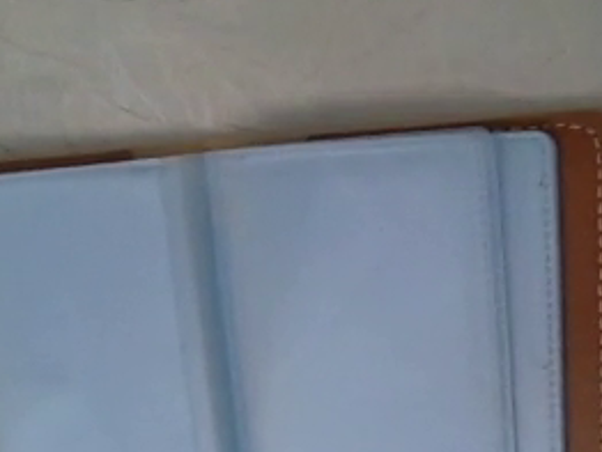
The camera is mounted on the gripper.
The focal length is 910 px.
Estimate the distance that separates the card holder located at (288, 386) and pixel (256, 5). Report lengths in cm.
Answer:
Close to 7.6 centimeters.
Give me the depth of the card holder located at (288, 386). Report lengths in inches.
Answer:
7.2 inches or so.
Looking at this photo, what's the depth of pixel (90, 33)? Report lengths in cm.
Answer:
Maybe 20.5 centimeters.
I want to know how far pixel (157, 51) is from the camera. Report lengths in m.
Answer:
Approximately 0.198 meters.
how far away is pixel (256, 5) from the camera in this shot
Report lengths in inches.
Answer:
It's roughly 7.3 inches from the lens.
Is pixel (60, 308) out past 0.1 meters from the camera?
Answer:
Yes.
